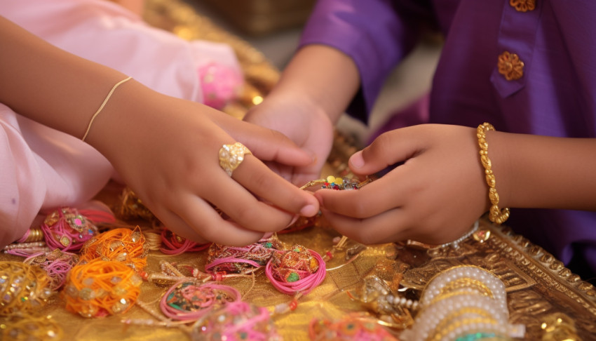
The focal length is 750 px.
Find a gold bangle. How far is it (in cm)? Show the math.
Position in the image: (490, 176)
Opposite edges: (480, 124), (499, 224)
Span in the image = √((499 − 480)² + (224 − 124)²) = 102 px
Actual span ≈ 5.5 cm
Distance = focal length × actual span / span in the image = 750 × 5.5 / 102 = 40.4 cm
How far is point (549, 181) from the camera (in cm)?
40.4
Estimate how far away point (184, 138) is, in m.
0.391
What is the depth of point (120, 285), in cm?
38.0
